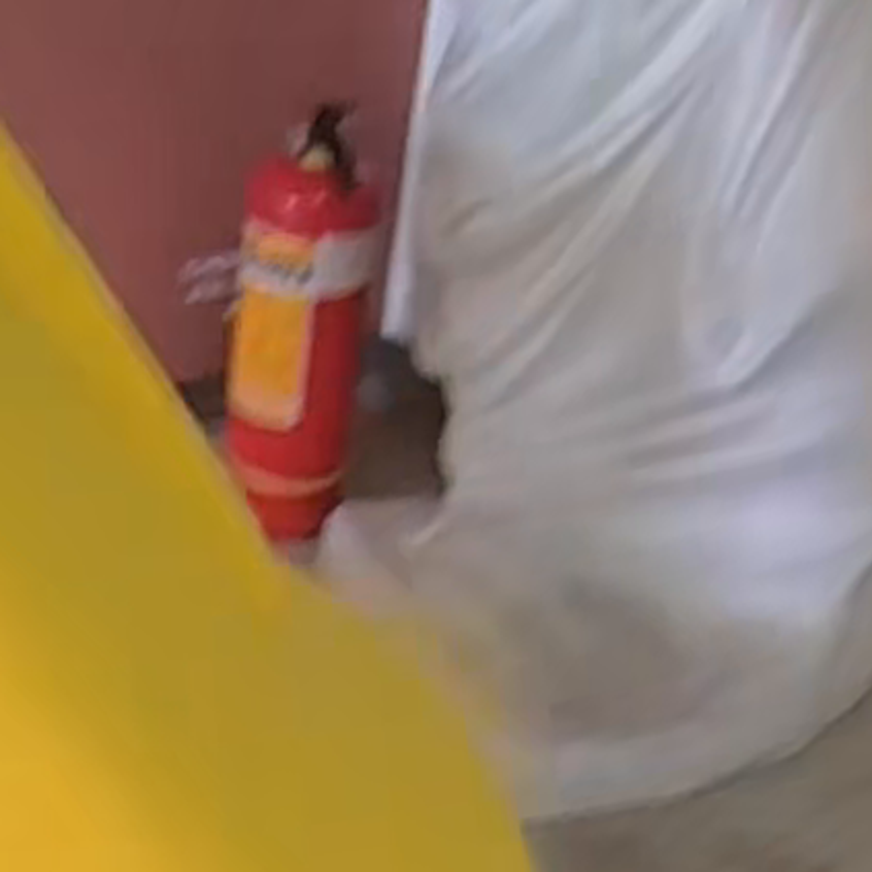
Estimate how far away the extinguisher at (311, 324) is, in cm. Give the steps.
Edge pixels: (334, 101), (270, 541)
Physical span ≈ 43.1 cm
Span in pixels = sqrt((334 - 270)^2 + (541 - 101)^2) = 445 px
Focal length ≈ 1620 px
Distance from the camera = focal length * physical span / span in pixels = 1620 * 43.1 / 445 = 156.9 cm
